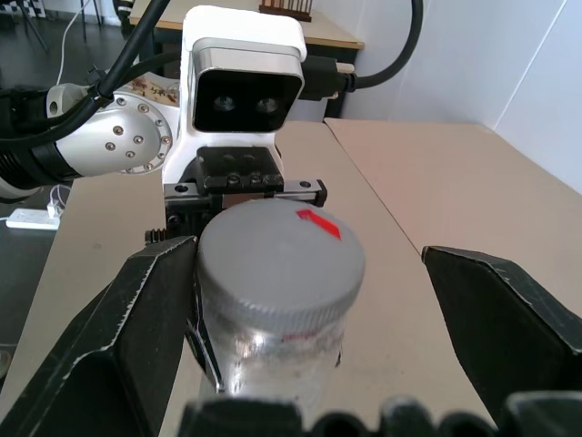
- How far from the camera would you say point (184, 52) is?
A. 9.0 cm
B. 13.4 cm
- B
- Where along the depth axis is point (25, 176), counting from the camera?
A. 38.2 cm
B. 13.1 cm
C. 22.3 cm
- C
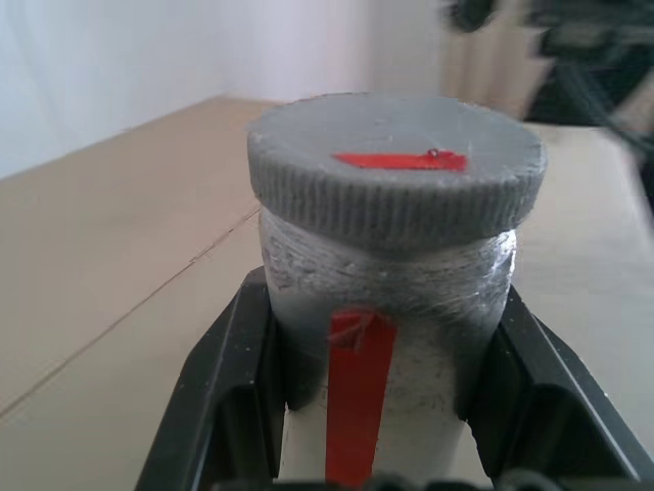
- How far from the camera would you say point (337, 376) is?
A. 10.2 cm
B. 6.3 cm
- B
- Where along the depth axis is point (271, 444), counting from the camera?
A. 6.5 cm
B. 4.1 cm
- A
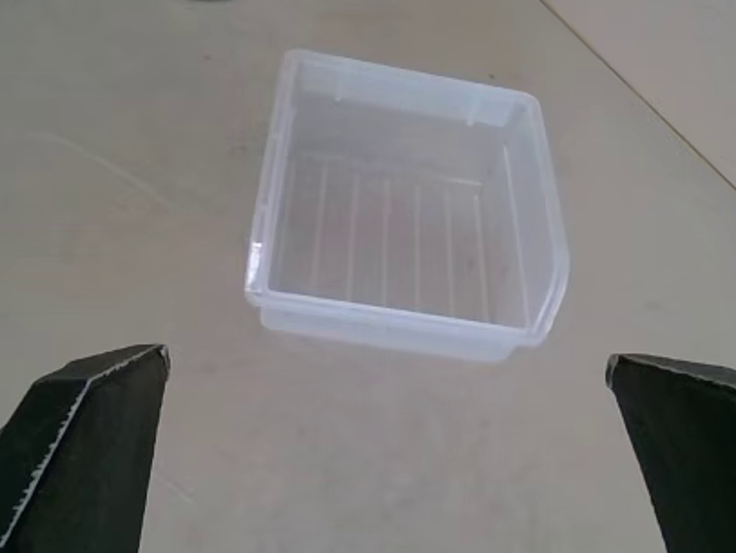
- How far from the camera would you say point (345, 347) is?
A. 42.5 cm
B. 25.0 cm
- B
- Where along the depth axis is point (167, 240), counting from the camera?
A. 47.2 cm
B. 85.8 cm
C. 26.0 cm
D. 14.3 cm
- C
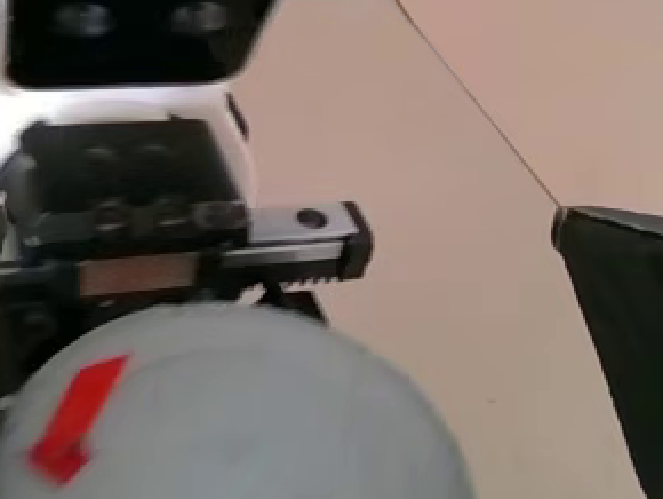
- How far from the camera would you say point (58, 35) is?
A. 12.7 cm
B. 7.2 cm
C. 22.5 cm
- A
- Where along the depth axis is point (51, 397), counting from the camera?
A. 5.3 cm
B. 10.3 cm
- B
